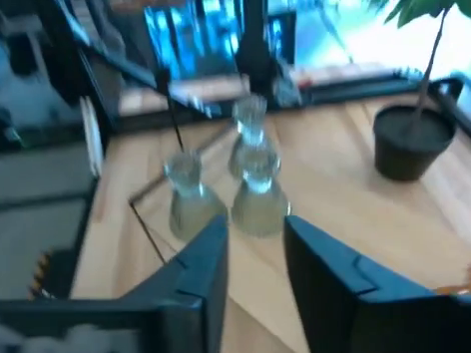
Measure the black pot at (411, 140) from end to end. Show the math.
Physical size ~ 12.4 cm
Endpoints: (414, 107), (414, 179)
Size in the image = 179 - 107 = 72 px
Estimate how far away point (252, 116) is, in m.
0.36
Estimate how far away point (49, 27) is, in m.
0.56
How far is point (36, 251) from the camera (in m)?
1.54
